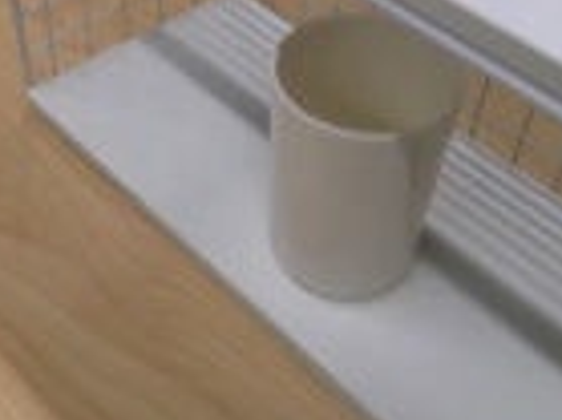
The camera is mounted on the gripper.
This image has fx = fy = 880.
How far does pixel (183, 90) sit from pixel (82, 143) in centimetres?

6.4

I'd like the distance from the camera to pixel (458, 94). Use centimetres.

32.6

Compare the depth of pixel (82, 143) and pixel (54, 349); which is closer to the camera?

pixel (54, 349)

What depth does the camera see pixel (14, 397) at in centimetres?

36.0

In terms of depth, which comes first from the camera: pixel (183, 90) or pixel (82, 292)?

pixel (82, 292)

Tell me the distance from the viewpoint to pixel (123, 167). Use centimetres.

42.8

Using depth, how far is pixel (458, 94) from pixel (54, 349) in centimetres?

19.7

